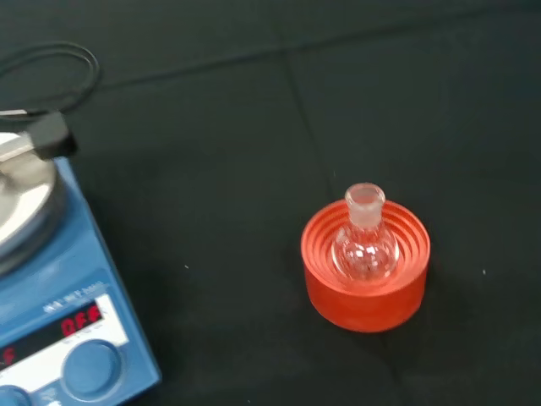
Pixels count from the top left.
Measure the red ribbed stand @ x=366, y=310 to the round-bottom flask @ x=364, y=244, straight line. 4.8 centimeters.
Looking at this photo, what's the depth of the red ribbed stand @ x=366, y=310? 36.9 centimeters.
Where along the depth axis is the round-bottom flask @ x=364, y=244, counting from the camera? 37.4 centimeters.
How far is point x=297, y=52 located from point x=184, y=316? 37.3 centimeters.
